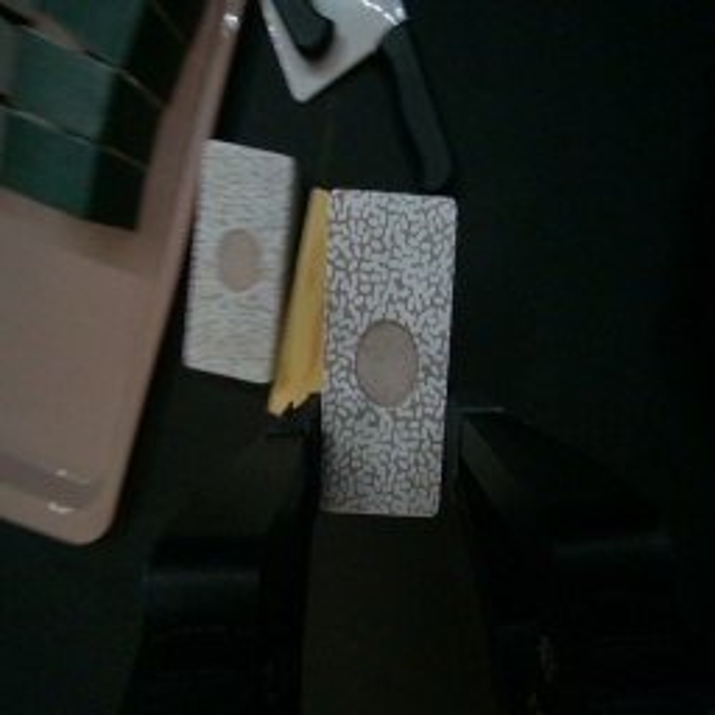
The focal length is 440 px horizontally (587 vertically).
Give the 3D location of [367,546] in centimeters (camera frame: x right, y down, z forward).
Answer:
(0.5, 6.6, 20.7)

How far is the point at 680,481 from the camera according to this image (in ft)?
0.653

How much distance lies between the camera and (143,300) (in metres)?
0.192

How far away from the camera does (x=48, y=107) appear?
15.0cm

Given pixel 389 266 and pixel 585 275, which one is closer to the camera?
pixel 389 266

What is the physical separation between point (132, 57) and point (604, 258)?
0.198 meters

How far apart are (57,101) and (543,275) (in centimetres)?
19.4

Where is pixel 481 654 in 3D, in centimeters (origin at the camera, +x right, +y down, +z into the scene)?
(6.1, 10.8, 21.1)

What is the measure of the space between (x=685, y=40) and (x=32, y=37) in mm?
250

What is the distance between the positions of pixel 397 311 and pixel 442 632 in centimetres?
14.7

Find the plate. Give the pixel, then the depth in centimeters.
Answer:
[85, 336], 19.4 centimeters

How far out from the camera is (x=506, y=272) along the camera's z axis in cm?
19.3

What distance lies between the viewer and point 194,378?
0.655 feet

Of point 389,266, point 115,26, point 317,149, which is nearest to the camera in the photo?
point 389,266

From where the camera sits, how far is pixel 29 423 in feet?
0.656

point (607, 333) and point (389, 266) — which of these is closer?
point (389, 266)

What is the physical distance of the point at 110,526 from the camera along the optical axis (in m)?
0.207

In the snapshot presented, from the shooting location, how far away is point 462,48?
0.185 meters
